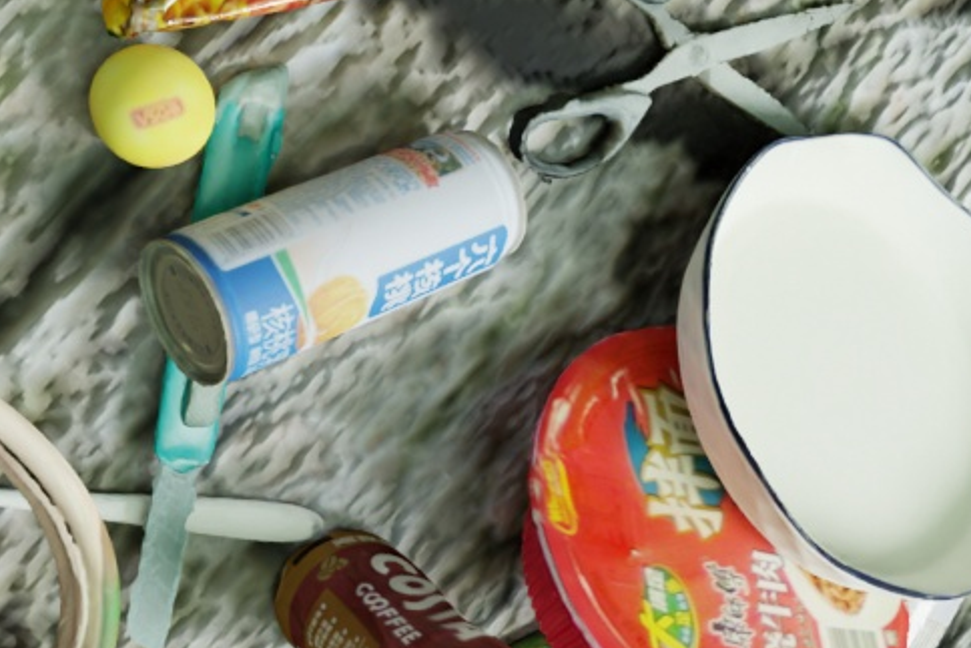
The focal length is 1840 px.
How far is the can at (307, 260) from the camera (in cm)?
65.4
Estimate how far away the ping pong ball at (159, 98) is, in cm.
61.5
